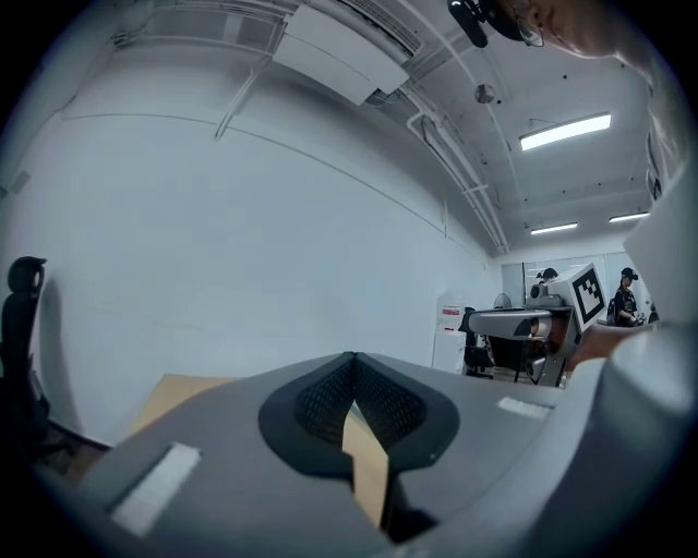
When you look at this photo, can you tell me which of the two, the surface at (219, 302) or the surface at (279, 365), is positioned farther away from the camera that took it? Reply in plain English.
I'd go with the surface at (279, 365).
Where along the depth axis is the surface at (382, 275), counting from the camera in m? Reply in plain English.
Depth: 1.26 meters.
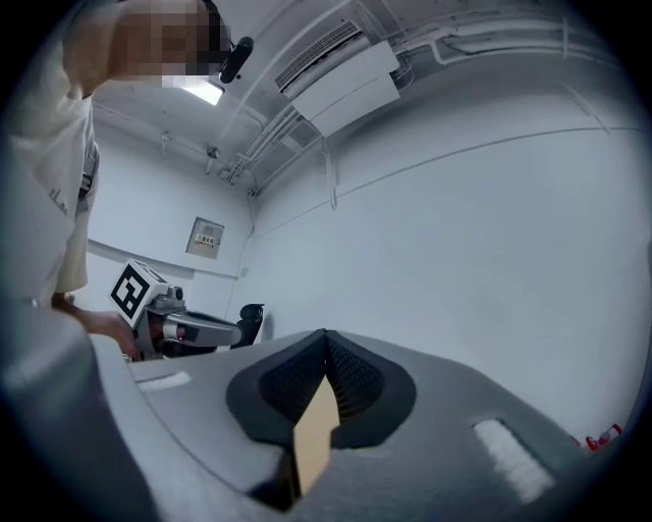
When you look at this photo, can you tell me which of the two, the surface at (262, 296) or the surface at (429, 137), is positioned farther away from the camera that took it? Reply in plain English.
I'd go with the surface at (262, 296).
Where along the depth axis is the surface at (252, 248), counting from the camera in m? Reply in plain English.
Depth: 2.22 meters.
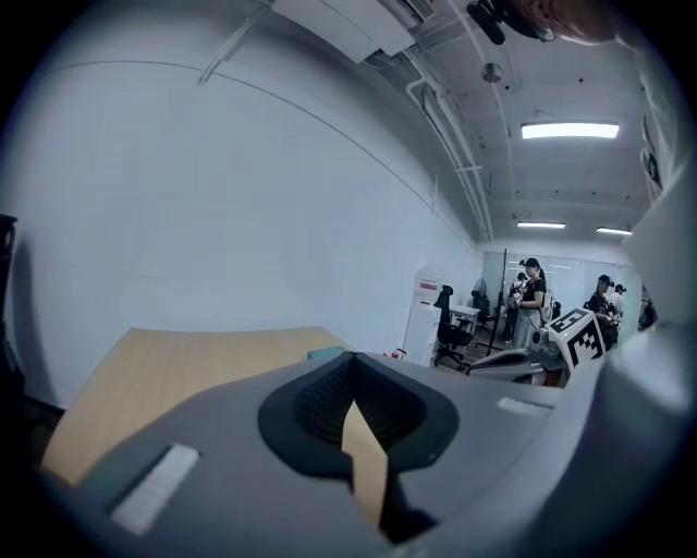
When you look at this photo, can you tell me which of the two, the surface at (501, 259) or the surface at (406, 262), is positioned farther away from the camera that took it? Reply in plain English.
I'd go with the surface at (501, 259).
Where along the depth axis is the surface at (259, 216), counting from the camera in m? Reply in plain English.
Depth: 0.74 meters.
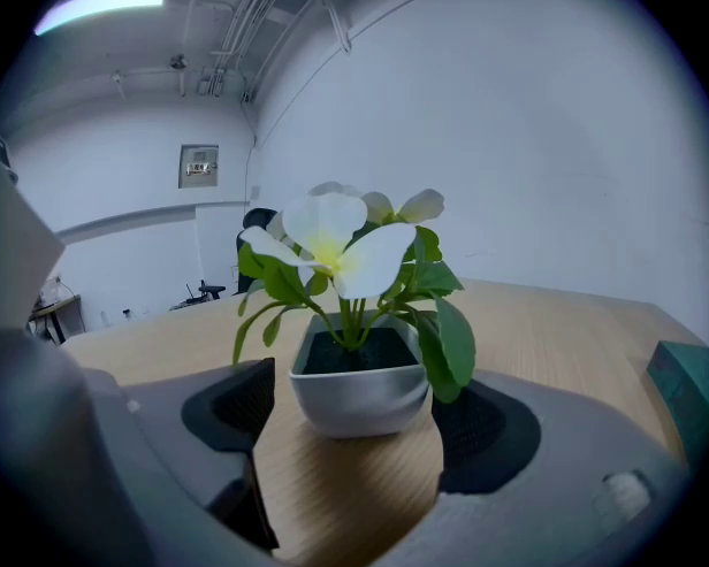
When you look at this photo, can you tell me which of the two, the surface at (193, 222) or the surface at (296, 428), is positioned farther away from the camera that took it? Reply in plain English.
I'd go with the surface at (193, 222).
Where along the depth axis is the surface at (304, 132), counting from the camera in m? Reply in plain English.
Depth: 0.91 meters.
